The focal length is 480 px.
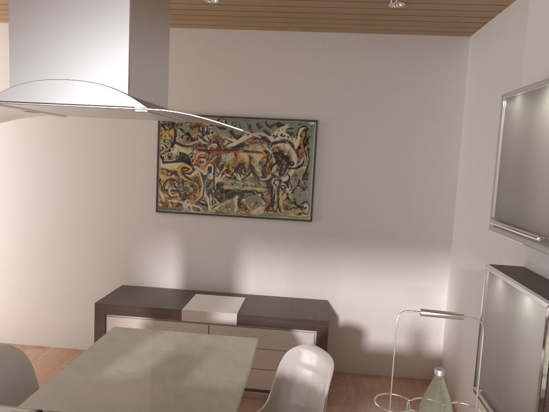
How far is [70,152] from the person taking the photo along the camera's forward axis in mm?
3924

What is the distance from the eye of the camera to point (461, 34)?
3530 millimetres

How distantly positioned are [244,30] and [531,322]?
2.93 m

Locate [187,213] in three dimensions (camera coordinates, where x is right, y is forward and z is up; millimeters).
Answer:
(-704, 3868, -63)

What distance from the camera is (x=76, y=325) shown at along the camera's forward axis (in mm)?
4069

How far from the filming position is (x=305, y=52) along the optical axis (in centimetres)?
369

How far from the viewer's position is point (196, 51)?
3.76 m

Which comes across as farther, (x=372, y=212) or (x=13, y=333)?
(x=13, y=333)

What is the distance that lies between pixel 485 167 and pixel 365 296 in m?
1.39

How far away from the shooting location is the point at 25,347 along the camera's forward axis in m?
4.08

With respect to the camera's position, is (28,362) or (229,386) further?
(28,362)

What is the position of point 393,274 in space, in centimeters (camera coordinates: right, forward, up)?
(95, 379, -55)

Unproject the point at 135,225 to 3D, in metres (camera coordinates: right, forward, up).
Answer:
(-1.15, 3.94, -0.16)

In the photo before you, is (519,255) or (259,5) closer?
(519,255)

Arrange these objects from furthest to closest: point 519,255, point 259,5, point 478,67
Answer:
point 478,67 → point 259,5 → point 519,255

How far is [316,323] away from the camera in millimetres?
3334

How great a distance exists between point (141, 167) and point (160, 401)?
2.39 meters

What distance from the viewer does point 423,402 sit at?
1180 millimetres

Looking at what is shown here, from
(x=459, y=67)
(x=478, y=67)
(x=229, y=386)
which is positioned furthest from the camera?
(x=459, y=67)

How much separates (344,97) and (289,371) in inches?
86.6

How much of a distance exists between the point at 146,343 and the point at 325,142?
207 centimetres

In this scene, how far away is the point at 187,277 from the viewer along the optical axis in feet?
12.9

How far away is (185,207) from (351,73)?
5.54 ft
